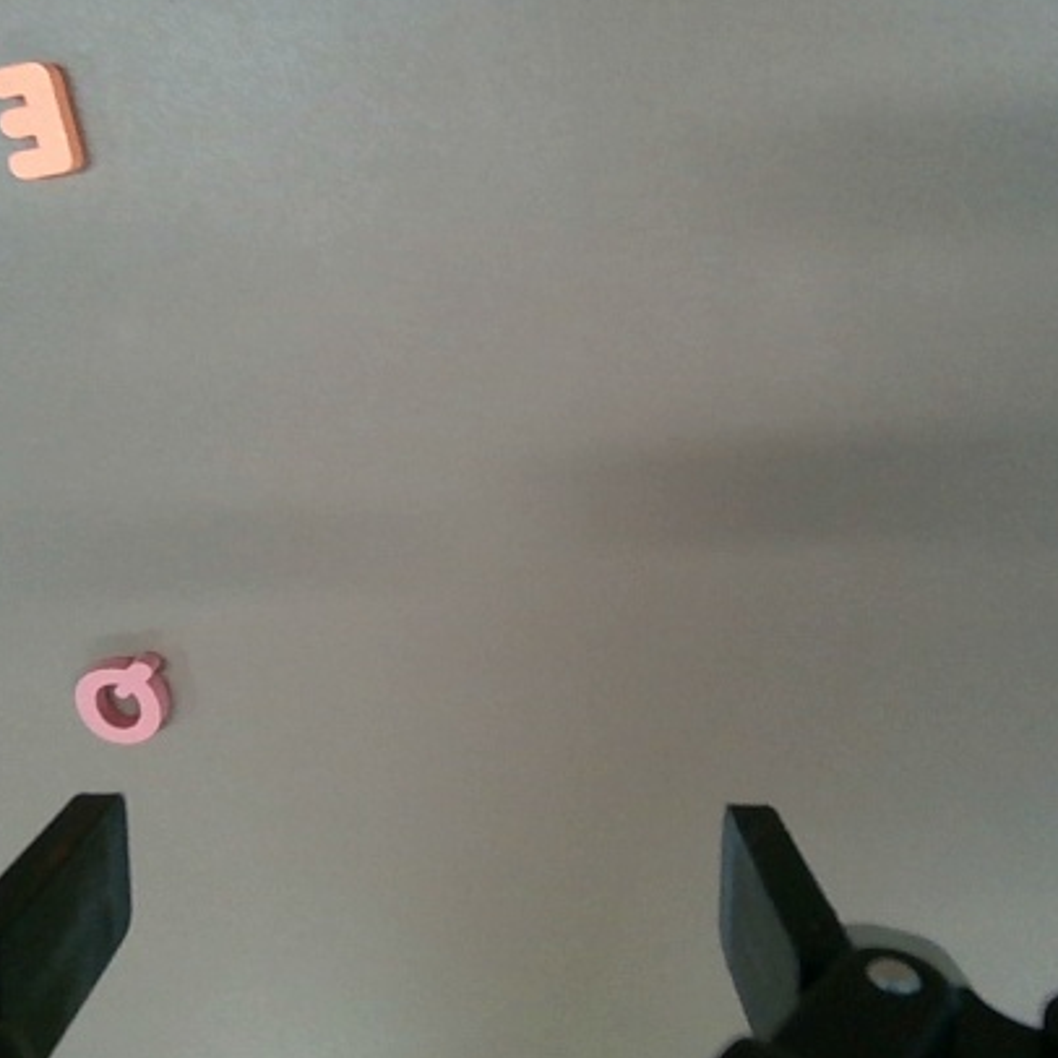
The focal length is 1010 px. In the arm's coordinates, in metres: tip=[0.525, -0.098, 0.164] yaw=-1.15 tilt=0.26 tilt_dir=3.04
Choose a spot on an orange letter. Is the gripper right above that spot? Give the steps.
Orange letter: at (45, 118)
Spot straight below the gripper: (527, 500)
Offset right in the image ≈ -0.142 m
Offset up in the image ≈ 0.119 m
Image right, in the arm's axes = (cos(yaw), sin(yaw)) = (cos(-1.15), sin(-1.15)) = (0.408, -0.913)
Image up, in the arm's axes = (-sin(yaw), cos(yaw)) = (0.913, 0.408)
Move = offset right × image right + offset up × image up = -0.142 × (0.408, -0.913) + 0.119 × (0.913, 0.408) = (0.051, 0.178) m
Target = tip + move = (0.525, -0.098) + (0.051, 0.178) = (0.576, 0.080) m
Distance to move = √(0.051² + 0.178²) = 0.185 m
Lined up (within 0.02 m)? 0.185 ≥ 0.02, so no
